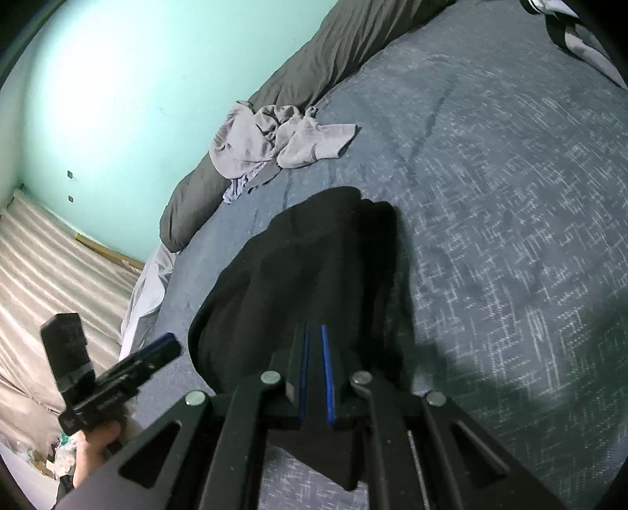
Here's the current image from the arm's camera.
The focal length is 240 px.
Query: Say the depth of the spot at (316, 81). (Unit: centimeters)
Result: Somewhere near 55.0 centimetres.
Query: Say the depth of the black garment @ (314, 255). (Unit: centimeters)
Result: Somewhere near 16.7 centimetres.
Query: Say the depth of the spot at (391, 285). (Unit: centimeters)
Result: Somewhere near 18.5 centimetres.
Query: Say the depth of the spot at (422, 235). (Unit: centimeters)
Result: Somewhere near 17.8 centimetres.
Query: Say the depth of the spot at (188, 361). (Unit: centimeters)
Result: Somewhere near 45.9 centimetres.
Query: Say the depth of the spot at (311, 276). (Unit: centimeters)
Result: Somewhere near 16.1 centimetres.
